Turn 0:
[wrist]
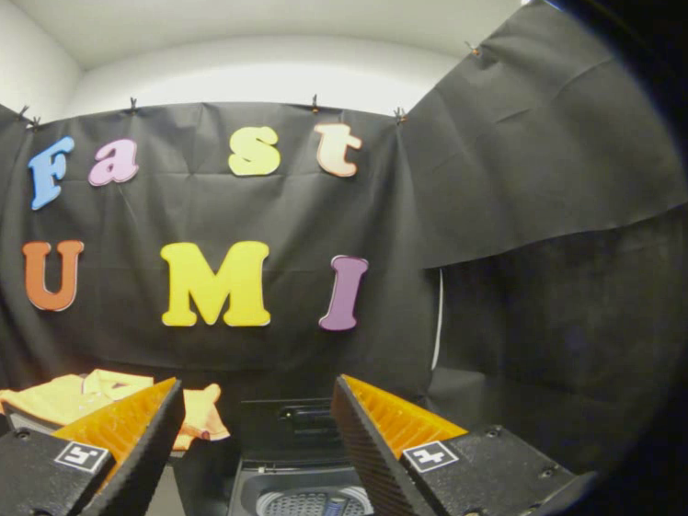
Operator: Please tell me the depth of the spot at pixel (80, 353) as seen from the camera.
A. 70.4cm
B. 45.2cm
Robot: A
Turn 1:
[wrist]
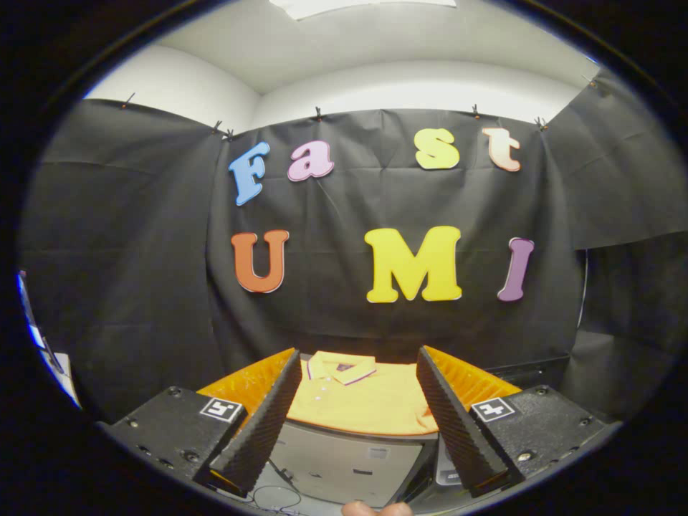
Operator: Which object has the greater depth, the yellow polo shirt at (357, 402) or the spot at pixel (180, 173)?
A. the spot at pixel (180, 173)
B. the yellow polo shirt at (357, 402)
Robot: A
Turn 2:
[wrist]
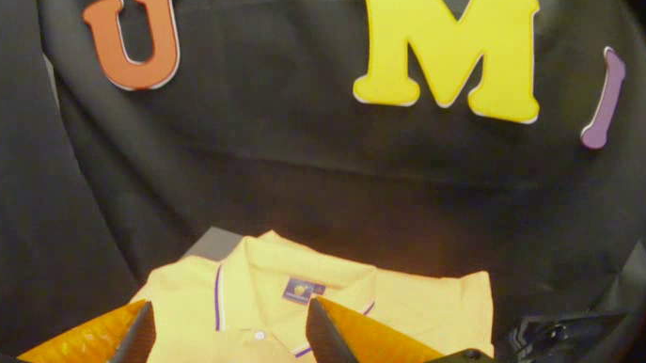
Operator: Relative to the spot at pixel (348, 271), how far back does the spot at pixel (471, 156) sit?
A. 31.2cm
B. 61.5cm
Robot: A
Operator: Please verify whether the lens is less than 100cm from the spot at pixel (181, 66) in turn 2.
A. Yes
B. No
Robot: A
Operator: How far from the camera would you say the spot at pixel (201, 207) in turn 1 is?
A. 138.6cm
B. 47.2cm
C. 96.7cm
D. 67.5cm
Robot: C
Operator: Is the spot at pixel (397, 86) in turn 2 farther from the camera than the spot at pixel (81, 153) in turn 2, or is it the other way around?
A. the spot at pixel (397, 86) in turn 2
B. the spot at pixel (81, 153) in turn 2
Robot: B
